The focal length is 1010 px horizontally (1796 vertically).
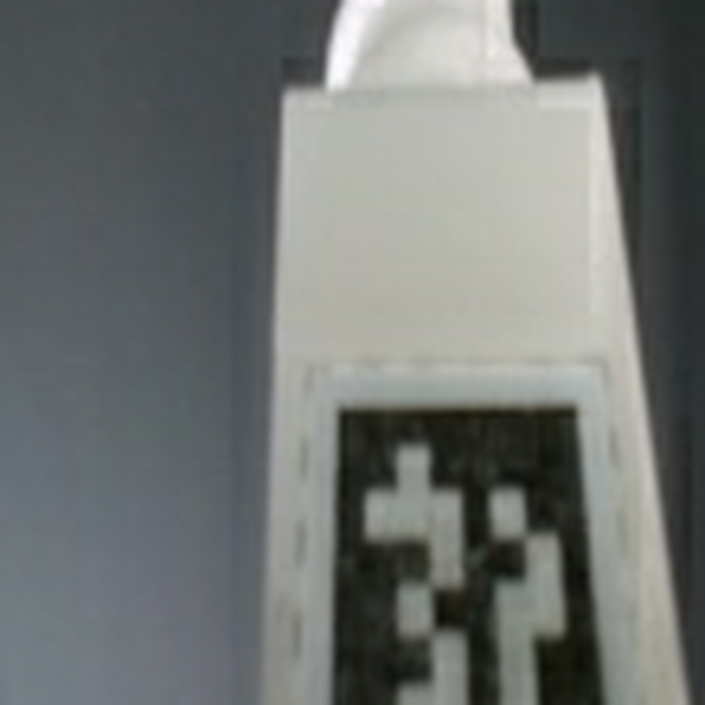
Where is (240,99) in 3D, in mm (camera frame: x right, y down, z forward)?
(-19, -24, 175)

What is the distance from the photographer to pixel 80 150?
17.7 cm

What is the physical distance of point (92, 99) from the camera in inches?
6.92

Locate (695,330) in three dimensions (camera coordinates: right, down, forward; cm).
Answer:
(6.1, -0.2, 17.9)

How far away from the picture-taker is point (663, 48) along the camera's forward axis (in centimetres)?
17.3

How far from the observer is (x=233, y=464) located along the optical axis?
0.185 m

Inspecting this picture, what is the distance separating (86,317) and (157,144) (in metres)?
0.022

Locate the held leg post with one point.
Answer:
(471, 535)

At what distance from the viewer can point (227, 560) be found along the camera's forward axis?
18.8cm

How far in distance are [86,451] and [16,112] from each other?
3.5 cm

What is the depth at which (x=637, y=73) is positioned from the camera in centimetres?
17.3

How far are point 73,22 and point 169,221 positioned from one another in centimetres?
2.4

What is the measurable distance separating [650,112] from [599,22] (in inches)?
0.50

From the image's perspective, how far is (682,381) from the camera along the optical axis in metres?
0.180

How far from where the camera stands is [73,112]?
0.176m
